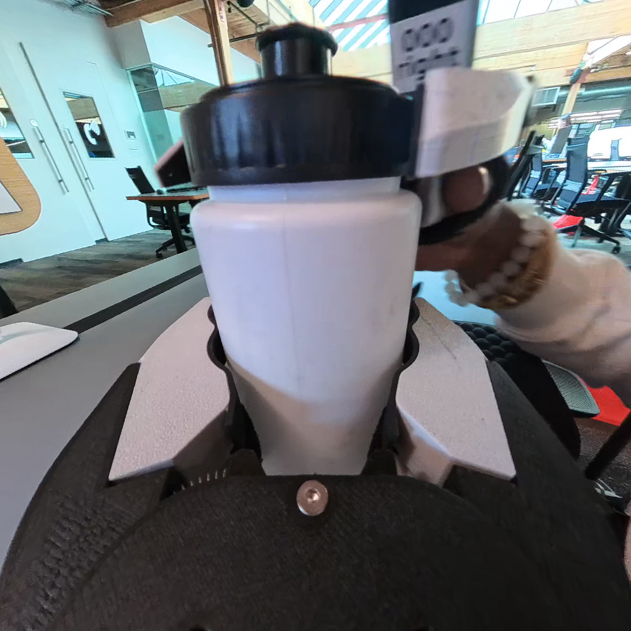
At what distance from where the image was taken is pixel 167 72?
4434mm

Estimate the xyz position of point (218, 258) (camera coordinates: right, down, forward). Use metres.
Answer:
(-0.025, -0.015, 0.069)

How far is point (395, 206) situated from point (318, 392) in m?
0.056

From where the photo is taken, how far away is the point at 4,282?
2.805 metres

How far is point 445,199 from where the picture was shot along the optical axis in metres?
0.079

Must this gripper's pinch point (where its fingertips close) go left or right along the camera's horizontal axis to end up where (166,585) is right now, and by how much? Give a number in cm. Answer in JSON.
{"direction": "left", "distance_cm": 2.2}

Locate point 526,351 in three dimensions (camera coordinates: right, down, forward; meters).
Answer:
(0.202, 0.035, 0.253)

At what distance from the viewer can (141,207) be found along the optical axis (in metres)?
4.766

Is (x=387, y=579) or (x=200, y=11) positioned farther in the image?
(x=200, y=11)

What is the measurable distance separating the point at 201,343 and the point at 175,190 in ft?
10.501

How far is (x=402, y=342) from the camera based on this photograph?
9.1cm

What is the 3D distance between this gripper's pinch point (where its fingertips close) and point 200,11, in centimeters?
691.8

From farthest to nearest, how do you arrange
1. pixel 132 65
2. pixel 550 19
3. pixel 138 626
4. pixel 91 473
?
pixel 550 19 > pixel 132 65 > pixel 91 473 > pixel 138 626

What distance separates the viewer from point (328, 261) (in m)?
0.062

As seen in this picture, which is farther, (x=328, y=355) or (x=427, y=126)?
(x=328, y=355)

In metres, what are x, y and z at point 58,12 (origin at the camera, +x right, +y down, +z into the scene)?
(-3.345, -3.930, 3.439)

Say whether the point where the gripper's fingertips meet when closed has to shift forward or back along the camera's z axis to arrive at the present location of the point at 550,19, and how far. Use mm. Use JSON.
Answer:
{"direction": "forward", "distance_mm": 4377}

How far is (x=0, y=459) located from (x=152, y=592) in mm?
299

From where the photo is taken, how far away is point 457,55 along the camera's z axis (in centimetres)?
13.5

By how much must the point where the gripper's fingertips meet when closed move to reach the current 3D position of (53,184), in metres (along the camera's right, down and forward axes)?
(-3.589, -1.786, 3.478)

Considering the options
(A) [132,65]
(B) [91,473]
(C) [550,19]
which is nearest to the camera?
(B) [91,473]

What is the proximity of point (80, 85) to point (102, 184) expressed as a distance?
4.152 ft

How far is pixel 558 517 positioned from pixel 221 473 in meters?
0.075

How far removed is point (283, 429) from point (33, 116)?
5.477 m

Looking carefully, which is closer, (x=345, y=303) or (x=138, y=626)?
(x=138, y=626)

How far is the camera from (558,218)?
3161 millimetres

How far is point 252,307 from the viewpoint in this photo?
7.1 cm
